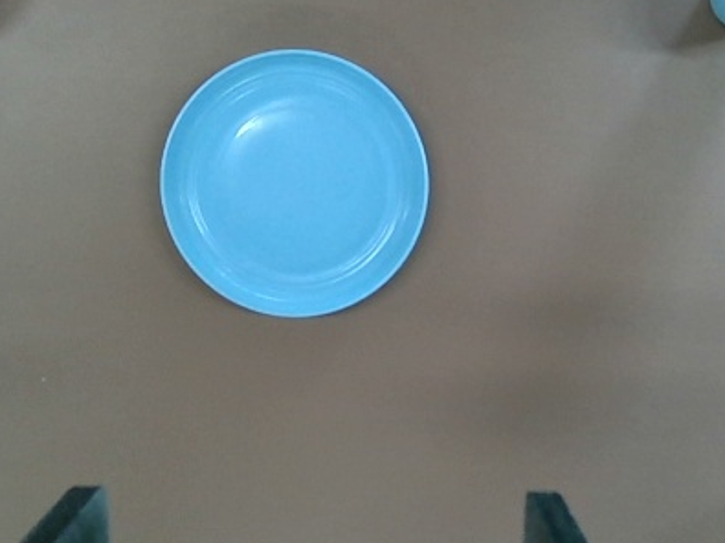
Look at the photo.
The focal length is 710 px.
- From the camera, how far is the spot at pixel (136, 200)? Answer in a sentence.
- The spot at pixel (136, 200) appears at a camera distance of 54.9 cm.
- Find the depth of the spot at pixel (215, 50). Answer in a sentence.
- From where the picture was taken, the spot at pixel (215, 50) is about 53.1 cm away.
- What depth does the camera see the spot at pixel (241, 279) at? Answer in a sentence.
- The spot at pixel (241, 279) sits 55.2 cm from the camera.
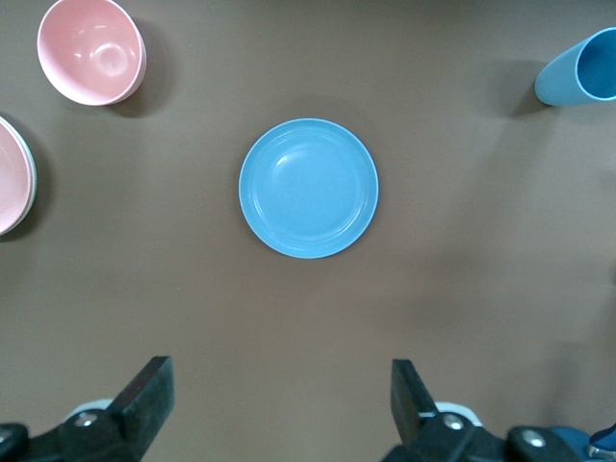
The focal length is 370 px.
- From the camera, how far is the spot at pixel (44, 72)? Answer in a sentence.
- The spot at pixel (44, 72) appears at a camera distance of 49.3 cm.
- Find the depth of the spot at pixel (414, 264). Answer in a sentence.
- From where the picture was taken, the spot at pixel (414, 264) is about 56.8 cm away.
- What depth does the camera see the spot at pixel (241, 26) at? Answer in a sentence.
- The spot at pixel (241, 26) sits 52.0 cm from the camera.
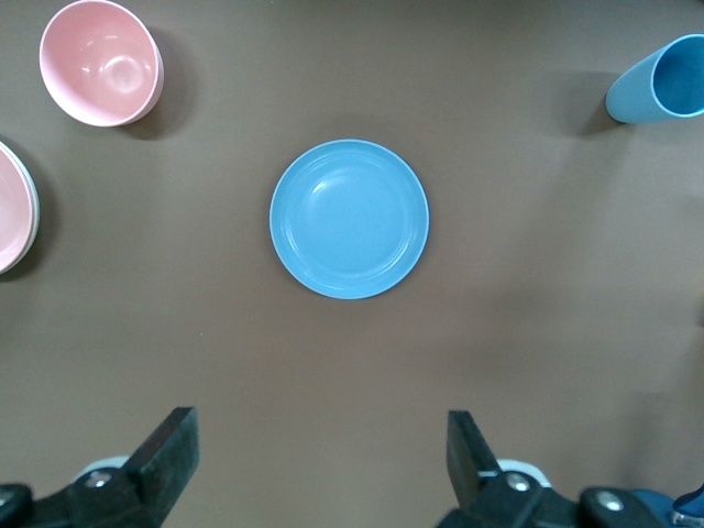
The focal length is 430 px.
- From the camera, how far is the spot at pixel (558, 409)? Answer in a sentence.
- The spot at pixel (558, 409) appears at a camera distance of 58.9 cm.
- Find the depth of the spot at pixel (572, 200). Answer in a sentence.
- From where the picture was taken, the spot at pixel (572, 200) is about 54.4 cm away.
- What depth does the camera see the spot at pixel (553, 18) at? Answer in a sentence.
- The spot at pixel (553, 18) sits 51.1 cm from the camera.
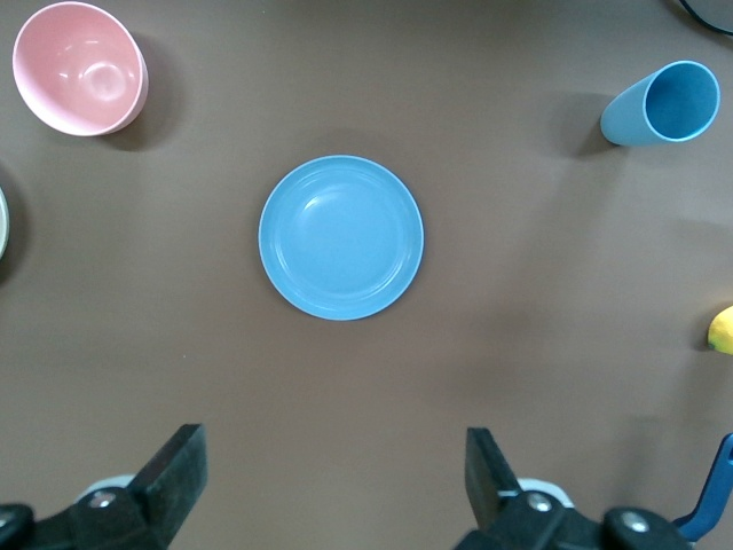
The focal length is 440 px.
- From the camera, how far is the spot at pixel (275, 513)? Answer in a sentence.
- The spot at pixel (275, 513) appears at a camera distance of 60.9 cm.
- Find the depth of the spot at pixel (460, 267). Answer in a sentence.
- From where the picture was taken, the spot at pixel (460, 267) is about 56.7 cm away.
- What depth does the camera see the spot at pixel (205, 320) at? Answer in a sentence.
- The spot at pixel (205, 320) sits 56.9 cm from the camera.
